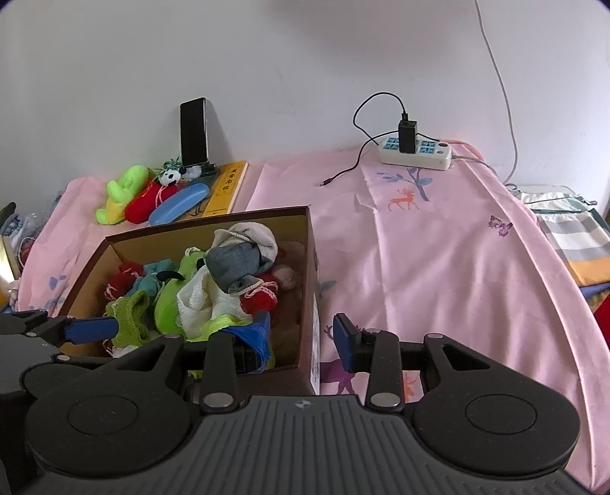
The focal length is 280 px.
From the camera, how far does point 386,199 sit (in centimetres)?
49.7

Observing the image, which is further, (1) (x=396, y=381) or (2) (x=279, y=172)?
(2) (x=279, y=172)

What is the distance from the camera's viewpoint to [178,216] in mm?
553

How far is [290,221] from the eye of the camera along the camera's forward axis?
33.7cm

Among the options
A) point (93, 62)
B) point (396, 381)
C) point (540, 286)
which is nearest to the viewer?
point (396, 381)

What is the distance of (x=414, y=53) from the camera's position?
0.502 meters

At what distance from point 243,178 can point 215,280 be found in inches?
17.69

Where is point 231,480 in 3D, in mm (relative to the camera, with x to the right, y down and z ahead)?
(-12, 39, 34)

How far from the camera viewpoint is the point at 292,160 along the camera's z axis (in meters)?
0.676

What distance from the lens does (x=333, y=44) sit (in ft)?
1.652

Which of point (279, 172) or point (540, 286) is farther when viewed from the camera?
point (279, 172)

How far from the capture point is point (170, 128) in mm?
627

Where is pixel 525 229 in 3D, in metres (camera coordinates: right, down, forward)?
(0.378, -0.032, 0.376)

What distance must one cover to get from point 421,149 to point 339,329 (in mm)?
571

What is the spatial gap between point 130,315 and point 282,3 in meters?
0.637

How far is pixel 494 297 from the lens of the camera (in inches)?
11.95

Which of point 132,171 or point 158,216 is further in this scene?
point 132,171

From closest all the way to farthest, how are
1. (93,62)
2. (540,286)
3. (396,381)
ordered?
(396,381) → (540,286) → (93,62)

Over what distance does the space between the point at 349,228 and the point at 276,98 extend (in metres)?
0.372

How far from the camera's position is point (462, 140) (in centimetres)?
63.5

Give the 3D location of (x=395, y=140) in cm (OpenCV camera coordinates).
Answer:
(21.7, -25.3, 61.3)

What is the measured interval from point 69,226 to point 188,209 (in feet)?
1.293

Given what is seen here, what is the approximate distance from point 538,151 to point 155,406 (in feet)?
3.323
